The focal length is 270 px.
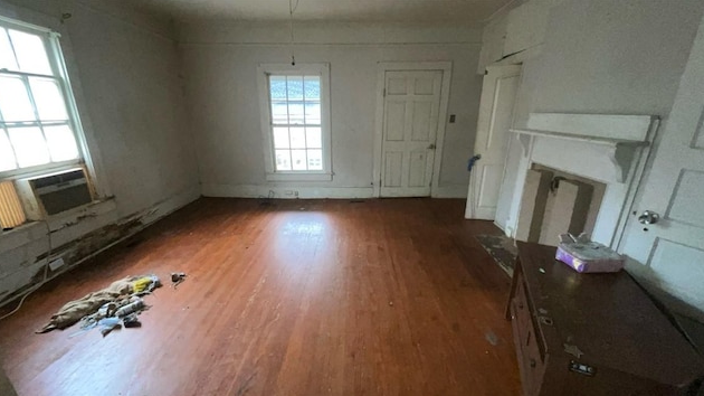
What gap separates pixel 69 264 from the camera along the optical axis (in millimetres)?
2525

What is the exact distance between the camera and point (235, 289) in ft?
7.49

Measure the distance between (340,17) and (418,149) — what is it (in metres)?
2.24

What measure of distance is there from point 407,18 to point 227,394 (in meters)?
4.44

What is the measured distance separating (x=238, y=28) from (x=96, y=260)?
3469mm

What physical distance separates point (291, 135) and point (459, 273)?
3.29 meters

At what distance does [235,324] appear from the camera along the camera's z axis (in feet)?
6.23

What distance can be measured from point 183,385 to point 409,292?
5.41 ft

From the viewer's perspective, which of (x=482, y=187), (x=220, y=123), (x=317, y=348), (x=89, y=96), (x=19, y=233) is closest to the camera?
(x=317, y=348)

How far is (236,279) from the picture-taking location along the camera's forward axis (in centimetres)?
243

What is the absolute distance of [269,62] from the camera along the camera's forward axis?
4.04 m

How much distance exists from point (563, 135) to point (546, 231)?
3.32 feet

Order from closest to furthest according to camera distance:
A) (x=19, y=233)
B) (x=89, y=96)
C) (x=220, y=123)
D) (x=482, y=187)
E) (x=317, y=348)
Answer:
(x=317, y=348) < (x=19, y=233) < (x=89, y=96) < (x=482, y=187) < (x=220, y=123)

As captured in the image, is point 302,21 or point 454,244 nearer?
point 454,244

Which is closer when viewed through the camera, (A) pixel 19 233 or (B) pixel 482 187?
(A) pixel 19 233

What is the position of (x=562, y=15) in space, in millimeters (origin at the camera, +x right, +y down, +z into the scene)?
(1803, -1567, 2297)

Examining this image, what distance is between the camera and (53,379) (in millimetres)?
1493

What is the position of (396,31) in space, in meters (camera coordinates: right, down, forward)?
(0.64, -2.43, 3.90)

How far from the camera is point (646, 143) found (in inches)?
63.1

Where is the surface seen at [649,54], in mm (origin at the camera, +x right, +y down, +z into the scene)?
(1780, -860, 1608)

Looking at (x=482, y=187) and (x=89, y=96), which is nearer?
(x=89, y=96)

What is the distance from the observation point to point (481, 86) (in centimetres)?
412

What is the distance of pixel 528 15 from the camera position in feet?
9.11
